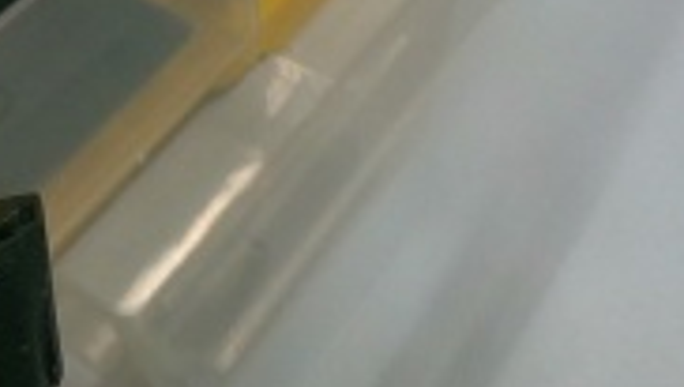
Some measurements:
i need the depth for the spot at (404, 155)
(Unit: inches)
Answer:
10.7 in
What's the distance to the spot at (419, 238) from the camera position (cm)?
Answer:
25.6 cm
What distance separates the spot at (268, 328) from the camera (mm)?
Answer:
240 mm
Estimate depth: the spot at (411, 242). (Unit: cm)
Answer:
25.6 cm
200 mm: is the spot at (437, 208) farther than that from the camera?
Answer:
yep
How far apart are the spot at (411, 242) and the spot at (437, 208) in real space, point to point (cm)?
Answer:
1.5 cm
